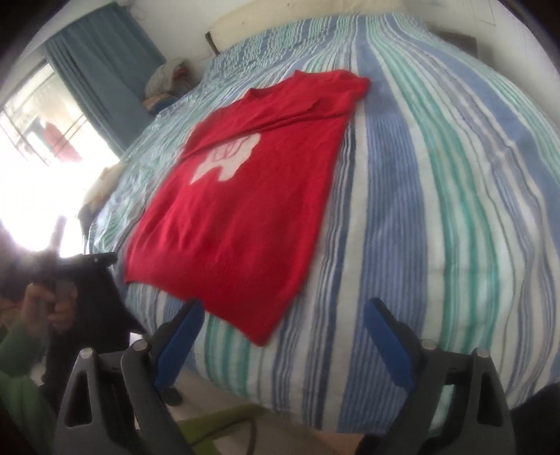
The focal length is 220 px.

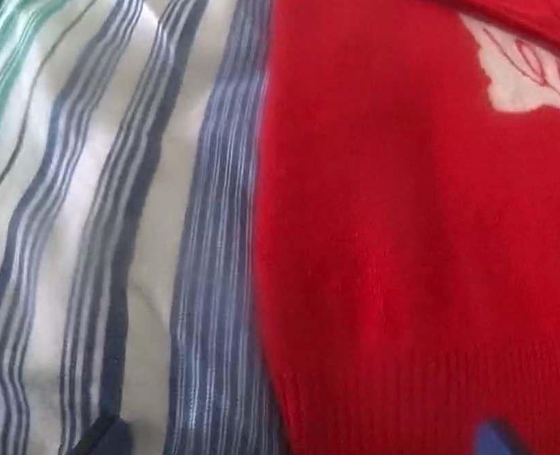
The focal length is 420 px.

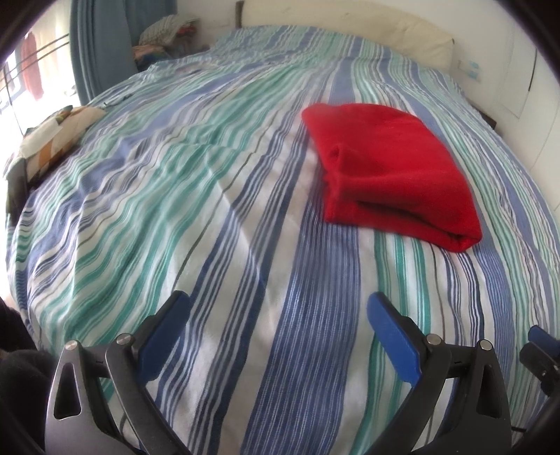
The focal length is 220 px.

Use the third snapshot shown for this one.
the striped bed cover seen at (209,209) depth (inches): 7.1
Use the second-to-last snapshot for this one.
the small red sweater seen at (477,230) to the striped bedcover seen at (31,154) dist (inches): 6.9
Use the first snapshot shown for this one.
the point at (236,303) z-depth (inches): 7.0
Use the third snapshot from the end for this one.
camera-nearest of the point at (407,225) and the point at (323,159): point at (407,225)
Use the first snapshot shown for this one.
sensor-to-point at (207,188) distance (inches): 10.9
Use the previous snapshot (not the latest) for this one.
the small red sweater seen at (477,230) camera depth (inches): 6.3
